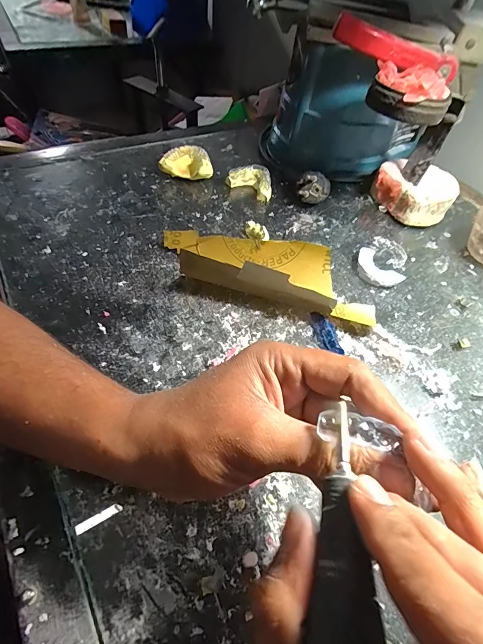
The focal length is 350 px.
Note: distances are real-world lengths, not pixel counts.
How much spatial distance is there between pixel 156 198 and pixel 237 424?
13.37 inches

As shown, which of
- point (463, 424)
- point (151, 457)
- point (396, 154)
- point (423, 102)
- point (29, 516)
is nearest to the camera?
point (151, 457)

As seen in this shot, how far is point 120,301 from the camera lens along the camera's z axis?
31.5 centimetres

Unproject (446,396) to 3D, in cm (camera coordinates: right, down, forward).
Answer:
(16.6, 6.1, 28.4)

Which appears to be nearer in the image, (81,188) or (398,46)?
(398,46)

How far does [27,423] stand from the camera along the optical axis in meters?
0.183

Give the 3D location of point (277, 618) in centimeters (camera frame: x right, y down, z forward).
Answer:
(1.1, 9.2, 10.9)

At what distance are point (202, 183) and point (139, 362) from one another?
26.6 centimetres

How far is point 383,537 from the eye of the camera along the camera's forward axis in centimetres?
10.3

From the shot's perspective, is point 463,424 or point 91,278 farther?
point 91,278

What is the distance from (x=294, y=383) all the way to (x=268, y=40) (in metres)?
1.043

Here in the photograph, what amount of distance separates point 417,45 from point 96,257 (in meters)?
0.381

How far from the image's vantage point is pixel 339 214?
1.407 ft

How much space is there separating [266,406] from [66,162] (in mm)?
446

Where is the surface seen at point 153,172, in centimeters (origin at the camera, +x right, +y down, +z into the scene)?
(-11.2, -19.0, 44.6)

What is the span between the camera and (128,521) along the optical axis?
210 millimetres

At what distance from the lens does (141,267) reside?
1.130 feet

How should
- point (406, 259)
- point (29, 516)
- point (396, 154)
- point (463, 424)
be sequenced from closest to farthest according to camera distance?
1. point (29, 516)
2. point (463, 424)
3. point (406, 259)
4. point (396, 154)

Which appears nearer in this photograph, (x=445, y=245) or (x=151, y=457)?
(x=151, y=457)

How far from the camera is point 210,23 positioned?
3.012ft

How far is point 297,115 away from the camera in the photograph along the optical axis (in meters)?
0.440

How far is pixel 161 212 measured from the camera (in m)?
0.399

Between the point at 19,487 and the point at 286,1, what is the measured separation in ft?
1.780
